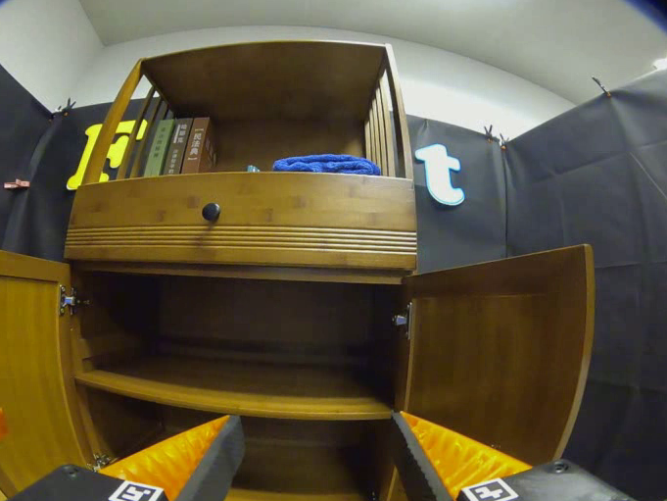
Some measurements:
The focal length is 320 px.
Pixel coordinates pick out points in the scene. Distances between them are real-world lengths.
Query: How much is the distance from pixel [172, 482] to pixel [460, 327]?
Result: Around 0.288m
Query: For pixel [460, 327] and pixel [172, 482], how much farther from the camera is the first?
Result: Around 0.220m
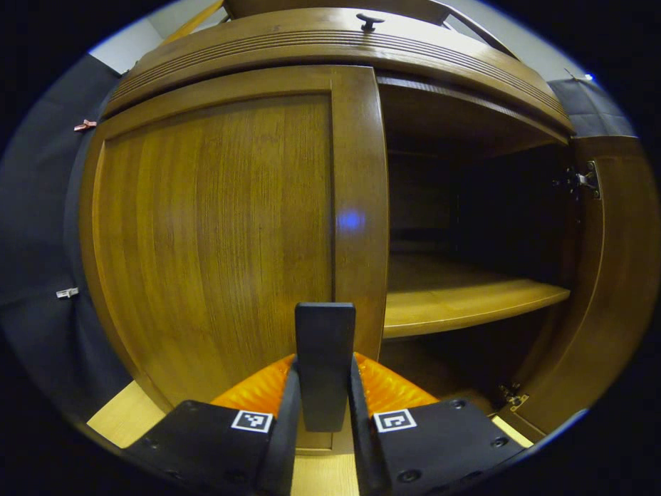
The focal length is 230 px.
Query: How much is the distance from pixel [160, 288] to pixel [162, 388]?
Result: Around 0.165m
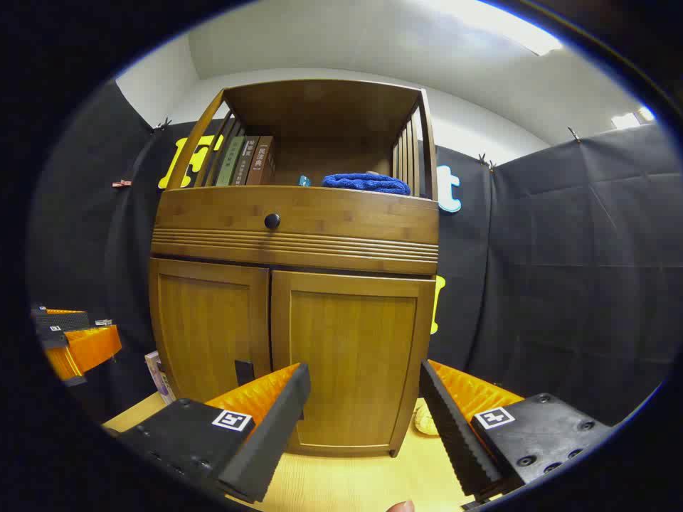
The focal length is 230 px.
Query: How much is the distance from pixel [493, 340] to pixel [514, 235]?
Result: Around 0.535m
